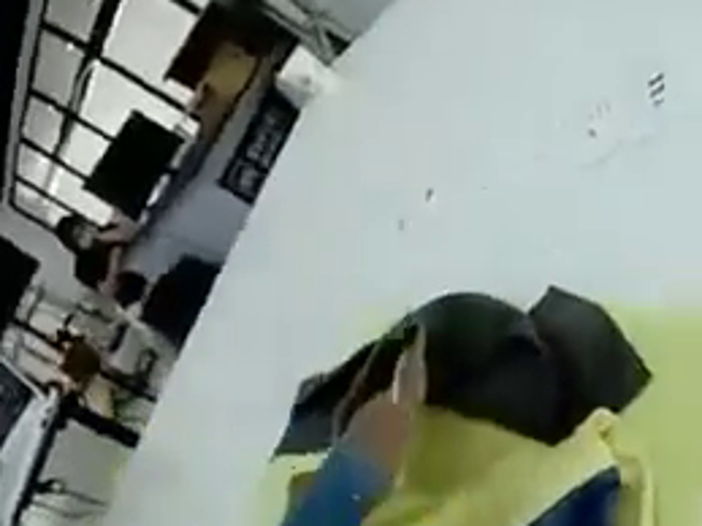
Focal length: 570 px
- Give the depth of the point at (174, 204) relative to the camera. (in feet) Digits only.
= 8.0
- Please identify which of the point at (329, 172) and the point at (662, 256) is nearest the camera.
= point at (662, 256)
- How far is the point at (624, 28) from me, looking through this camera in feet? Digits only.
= 1.2
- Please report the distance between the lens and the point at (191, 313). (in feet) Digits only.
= 9.1
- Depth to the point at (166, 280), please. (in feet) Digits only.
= 9.2
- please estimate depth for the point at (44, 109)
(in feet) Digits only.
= 15.5
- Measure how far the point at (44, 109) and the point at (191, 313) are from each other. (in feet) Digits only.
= 10.9
